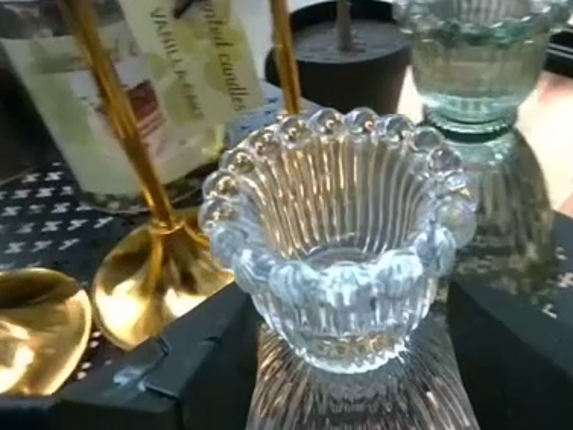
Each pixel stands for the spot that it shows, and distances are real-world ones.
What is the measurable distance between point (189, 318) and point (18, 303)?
0.12 meters

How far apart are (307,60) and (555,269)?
1.044 ft

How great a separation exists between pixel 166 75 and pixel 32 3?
44 mm

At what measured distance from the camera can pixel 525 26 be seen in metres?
0.11

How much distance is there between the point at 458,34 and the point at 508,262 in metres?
0.07

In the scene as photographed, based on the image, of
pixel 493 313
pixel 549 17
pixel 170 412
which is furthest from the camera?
pixel 549 17

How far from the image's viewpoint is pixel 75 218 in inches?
8.82

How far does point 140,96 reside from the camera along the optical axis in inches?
7.21

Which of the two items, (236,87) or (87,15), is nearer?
(87,15)

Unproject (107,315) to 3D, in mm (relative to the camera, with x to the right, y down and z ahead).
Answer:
(-63, 35, 174)

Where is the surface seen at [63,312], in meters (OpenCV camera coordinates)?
(-0.078, 0.034, 0.175)

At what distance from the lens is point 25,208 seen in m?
0.23

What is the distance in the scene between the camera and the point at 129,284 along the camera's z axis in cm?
18.1

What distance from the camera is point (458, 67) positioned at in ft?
0.38

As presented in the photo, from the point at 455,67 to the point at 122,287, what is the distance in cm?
13.4

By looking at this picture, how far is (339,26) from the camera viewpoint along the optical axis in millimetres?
446

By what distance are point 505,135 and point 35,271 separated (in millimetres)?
170

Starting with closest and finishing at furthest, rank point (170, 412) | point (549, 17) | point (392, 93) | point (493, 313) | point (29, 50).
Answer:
point (170, 412)
point (493, 313)
point (549, 17)
point (29, 50)
point (392, 93)

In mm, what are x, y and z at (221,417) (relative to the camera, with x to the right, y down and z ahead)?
(-10, 31, 76)

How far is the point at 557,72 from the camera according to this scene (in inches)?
23.26

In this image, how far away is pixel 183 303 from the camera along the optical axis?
0.559 ft

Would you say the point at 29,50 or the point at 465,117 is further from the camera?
the point at 29,50
